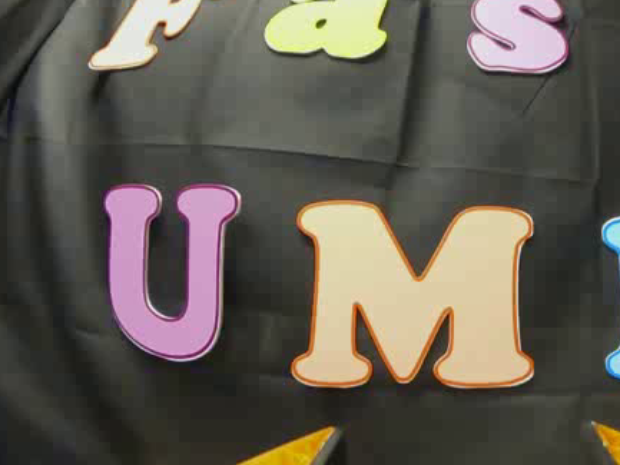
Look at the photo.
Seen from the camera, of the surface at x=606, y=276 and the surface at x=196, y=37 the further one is the surface at x=196, y=37.
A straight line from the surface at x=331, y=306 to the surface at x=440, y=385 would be 20.9 cm long.
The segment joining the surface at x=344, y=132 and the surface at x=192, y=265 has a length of 34.0 cm.
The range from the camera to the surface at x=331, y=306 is 68.2 cm.
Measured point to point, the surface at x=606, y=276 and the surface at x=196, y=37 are 88.3 cm apart.
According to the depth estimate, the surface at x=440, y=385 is 62.4 cm from the camera.
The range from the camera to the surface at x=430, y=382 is 62.9 cm.
